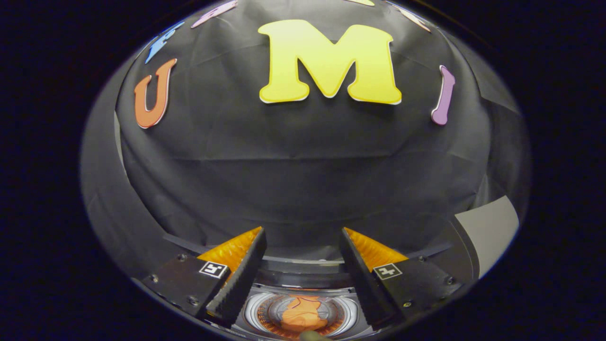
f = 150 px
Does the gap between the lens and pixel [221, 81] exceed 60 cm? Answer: no
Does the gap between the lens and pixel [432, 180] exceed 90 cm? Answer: no
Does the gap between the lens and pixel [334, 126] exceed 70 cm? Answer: no
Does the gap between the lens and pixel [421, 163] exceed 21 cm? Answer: yes
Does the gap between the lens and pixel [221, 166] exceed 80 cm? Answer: no
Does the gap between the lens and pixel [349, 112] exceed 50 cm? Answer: no
